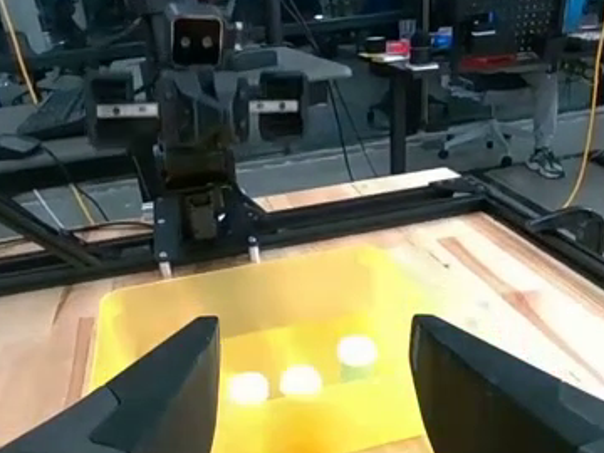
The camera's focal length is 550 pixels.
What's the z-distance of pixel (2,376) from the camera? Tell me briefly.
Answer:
Somewhere near 475mm.
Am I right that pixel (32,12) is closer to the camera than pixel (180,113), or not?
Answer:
No
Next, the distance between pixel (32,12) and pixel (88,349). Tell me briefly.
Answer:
Somewhere around 3471mm.
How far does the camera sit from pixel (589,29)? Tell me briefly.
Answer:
Around 2617mm.
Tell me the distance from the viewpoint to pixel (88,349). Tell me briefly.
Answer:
Estimated at 507mm.
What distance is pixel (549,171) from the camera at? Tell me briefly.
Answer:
Somewhere near 3403mm.
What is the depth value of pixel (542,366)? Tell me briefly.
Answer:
About 449mm from the camera.
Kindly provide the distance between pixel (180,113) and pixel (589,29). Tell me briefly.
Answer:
About 2730mm, straight-line.
